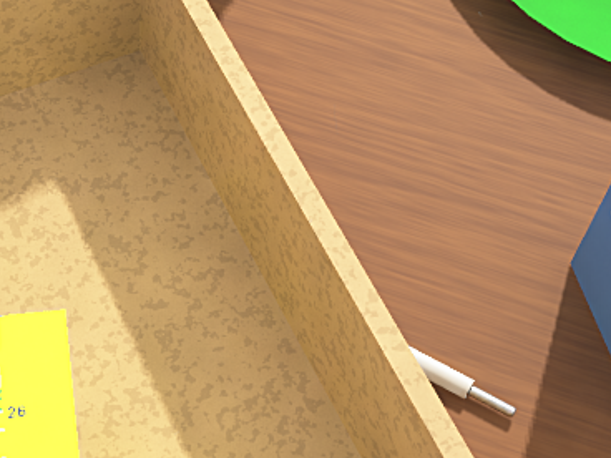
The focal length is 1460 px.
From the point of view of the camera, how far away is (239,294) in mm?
549

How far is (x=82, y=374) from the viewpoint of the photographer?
0.525m

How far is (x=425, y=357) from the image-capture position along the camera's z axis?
0.538 metres

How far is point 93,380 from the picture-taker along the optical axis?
1.719 feet

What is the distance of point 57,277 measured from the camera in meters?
0.544

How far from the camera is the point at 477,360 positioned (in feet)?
1.799

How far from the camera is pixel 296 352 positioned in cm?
53.9

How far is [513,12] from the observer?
0.639 meters

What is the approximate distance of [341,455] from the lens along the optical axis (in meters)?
0.519
